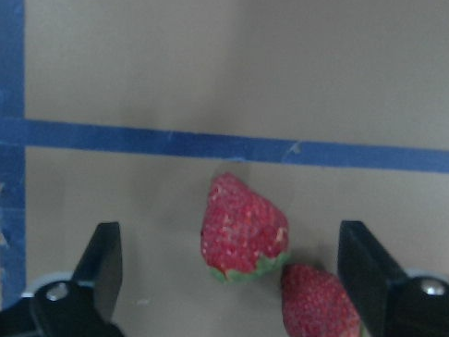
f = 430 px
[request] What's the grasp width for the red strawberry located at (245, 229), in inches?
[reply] 1.1 inches
